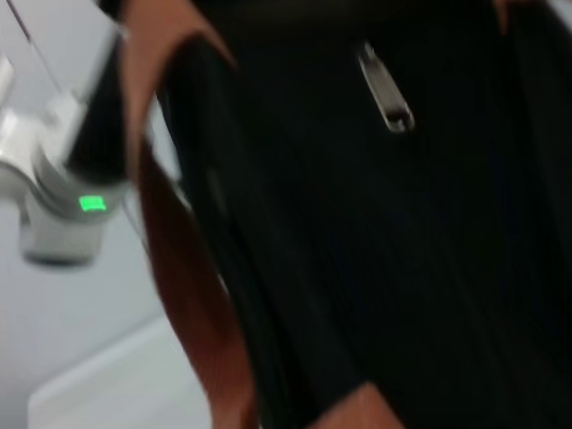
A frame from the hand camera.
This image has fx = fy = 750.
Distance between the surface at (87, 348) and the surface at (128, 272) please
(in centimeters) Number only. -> 9.5
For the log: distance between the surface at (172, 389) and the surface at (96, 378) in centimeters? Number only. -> 15.7
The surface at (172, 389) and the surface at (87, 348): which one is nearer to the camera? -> surface at (172, 389)
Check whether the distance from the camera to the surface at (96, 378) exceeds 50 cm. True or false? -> true
